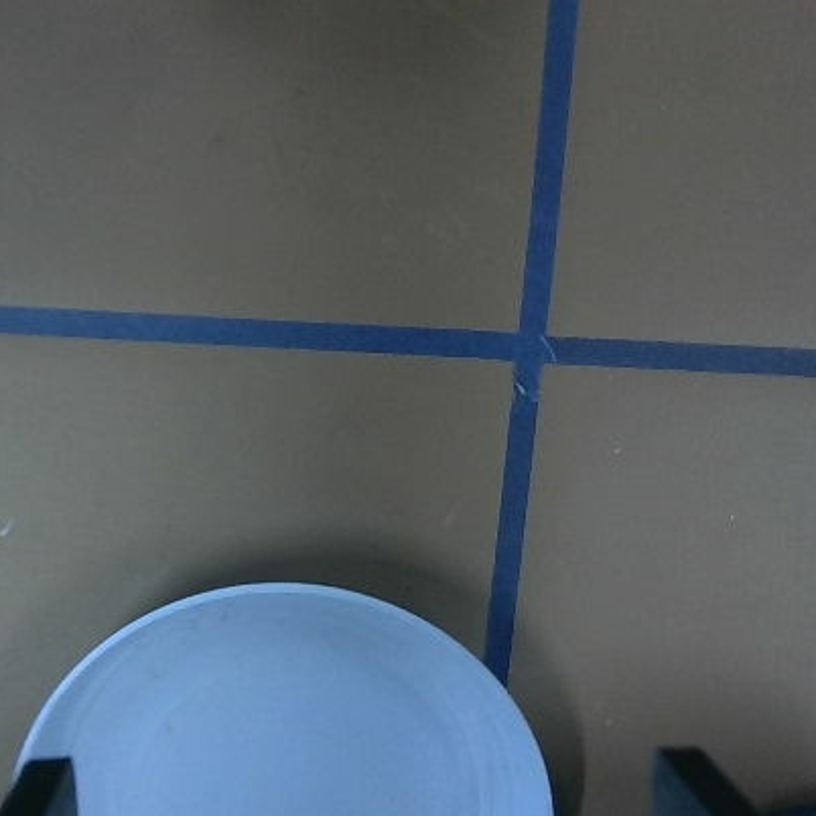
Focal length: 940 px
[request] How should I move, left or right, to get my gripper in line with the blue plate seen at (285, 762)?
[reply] Left
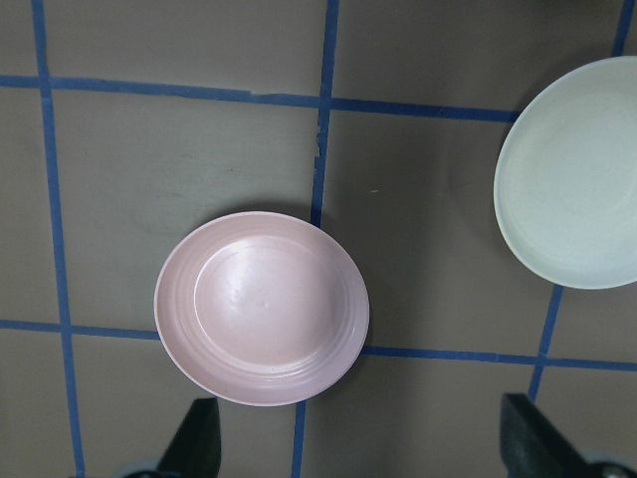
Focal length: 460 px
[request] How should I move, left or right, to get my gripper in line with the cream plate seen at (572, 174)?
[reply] Right
